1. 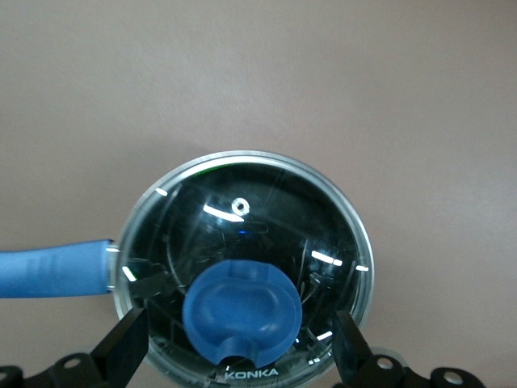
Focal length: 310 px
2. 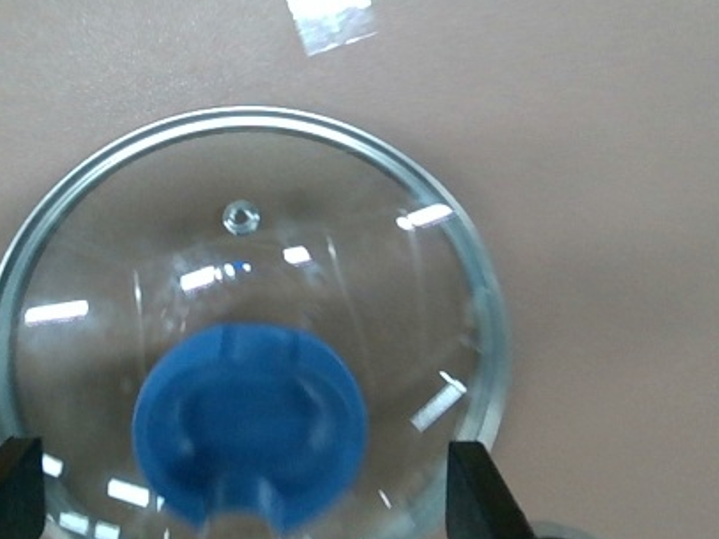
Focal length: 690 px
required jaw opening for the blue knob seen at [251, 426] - 2.6 inches
